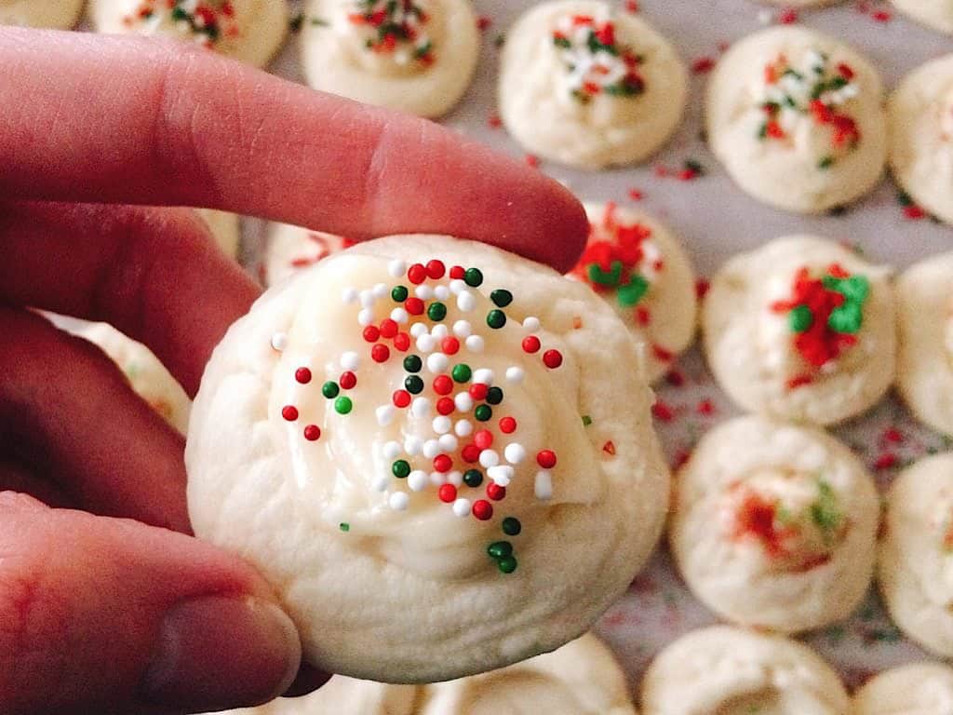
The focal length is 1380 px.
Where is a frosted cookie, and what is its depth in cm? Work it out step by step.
Location: (430, 457)
Opposite edges: (197, 403), (663, 514)
Size in pixels = √((663 - 197)² + (514 - 403)²) = 479 px
True size ≈ 4.7 cm
Distance from the camera = focal length × true size / size in pixels = 1380 × 4.7 / 479 = 13.5 cm
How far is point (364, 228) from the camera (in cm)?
16.2
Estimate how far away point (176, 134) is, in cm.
15.4
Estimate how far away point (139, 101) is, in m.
0.15
